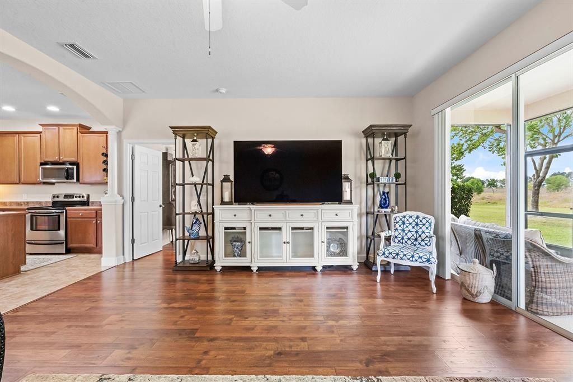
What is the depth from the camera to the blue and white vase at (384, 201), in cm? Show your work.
Edges: (384, 190), (384, 209)
Physical span across the view ≈ 27.9 cm
Apparent span = 209 - 190 = 19 px
Focal length ≈ 280 px
Depth = focal length × physical span / apparent span = 280 × 27.9 / 19 = 411.2 cm
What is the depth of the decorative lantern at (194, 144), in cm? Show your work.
Edges: (194, 134), (196, 157)
Physical span across the view ≈ 35.8 cm
Apparent span = √((196 - 194)² + (157 - 134)²) = 23 px
Depth = focal length × physical span / apparent span = 280 × 35.8 / 23 = 435.8 cm
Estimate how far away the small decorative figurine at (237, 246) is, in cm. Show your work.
Edges: (237, 235), (237, 257)
Physical span across the view ≈ 32.1 cm
Apparent span = 257 - 235 = 22 px
Depth = focal length × physical span / apparent span = 280 × 32.1 / 22 = 408.5 cm
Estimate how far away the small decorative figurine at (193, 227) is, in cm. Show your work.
Edges: (194, 215), (194, 238)
Physical span across the view ≈ 34.6 cm
Apparent span = 238 - 215 = 23 px
Depth = focal length × physical span / apparent span = 280 × 34.6 / 23 = 421.2 cm
